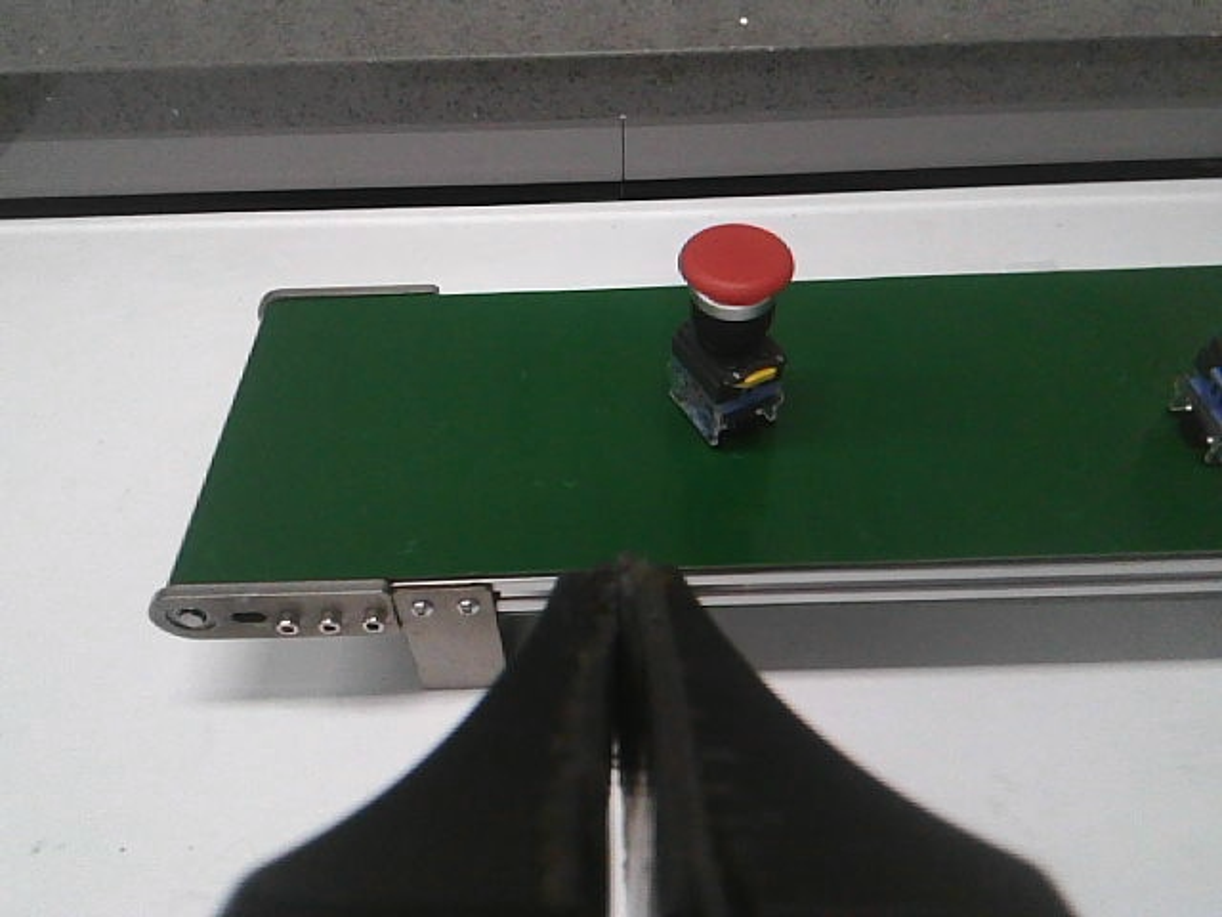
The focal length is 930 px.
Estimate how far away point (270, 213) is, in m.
0.57
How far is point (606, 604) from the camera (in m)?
0.11
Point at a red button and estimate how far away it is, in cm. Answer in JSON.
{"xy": [736, 262], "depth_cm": 29.9}
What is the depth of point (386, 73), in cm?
50.8
